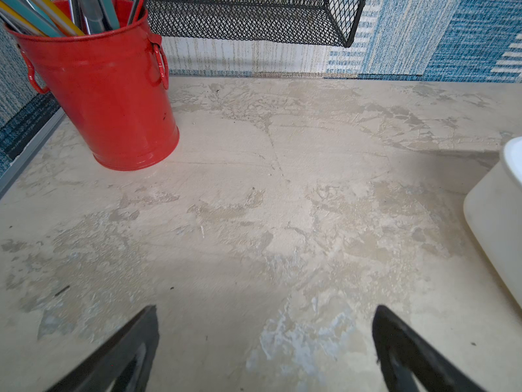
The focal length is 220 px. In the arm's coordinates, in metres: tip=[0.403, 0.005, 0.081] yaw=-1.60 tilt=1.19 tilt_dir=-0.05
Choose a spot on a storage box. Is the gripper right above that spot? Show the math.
Storage box: pixel (506, 237)
Spot straight below the gripper: (261, 341)
Offset right in the picture ≈ 0.181 m
Offset up in the picture ≈ 0.057 m
Picture right, in the arm's axes = (cos(yaw), sin(yaw)) = (cos(-1.60), sin(-1.60)) = (-0.029, -1.000)
Picture up, in the arm's axes = (-sin(yaw), cos(yaw)) = (1.000, -0.029)
Move = offset right × picture right + offset up × picture up = 0.181 × (-0.029, -1.000) + 0.057 × (1.000, -0.029) = (0.052, -0.183) m
Goal = tip + move = (0.403, 0.005) + (0.052, -0.183) = (0.455, -0.178) m
Length of the move = √(0.052² + (-0.183)²) = 0.190 m
Lined up (within 0.02 m)? 0.190 ≥ 0.02, so no
